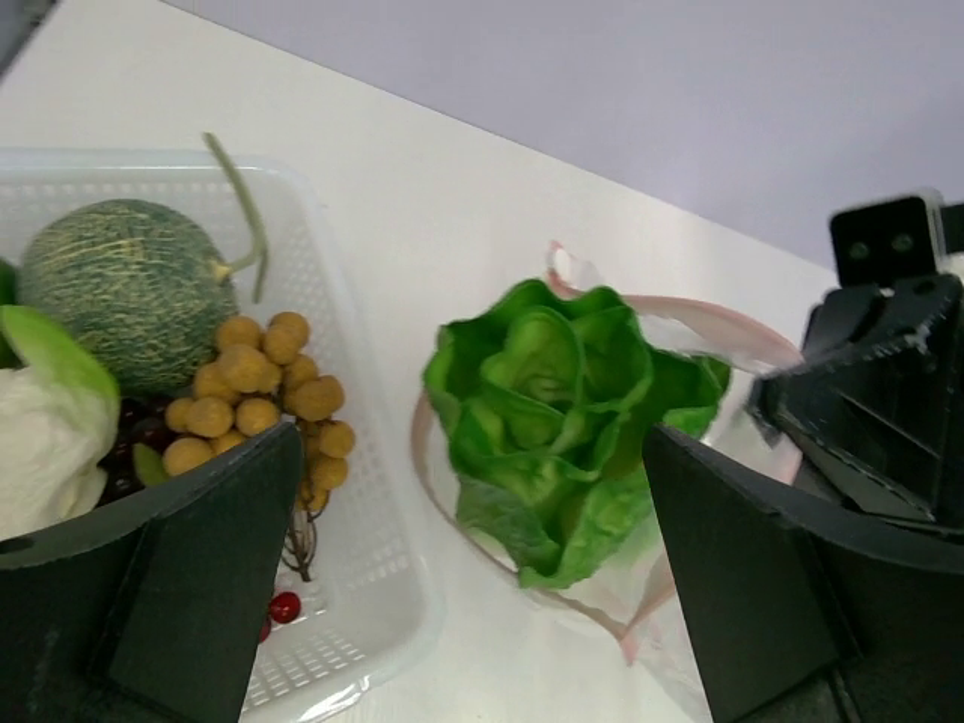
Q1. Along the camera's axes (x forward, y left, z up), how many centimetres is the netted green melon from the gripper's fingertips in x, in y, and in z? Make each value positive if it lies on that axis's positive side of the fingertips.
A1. [16.7, 18.7, 6.7]

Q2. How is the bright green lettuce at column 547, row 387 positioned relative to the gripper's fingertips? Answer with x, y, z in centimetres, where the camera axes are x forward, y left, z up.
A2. [7.1, -2.5, 1.1]

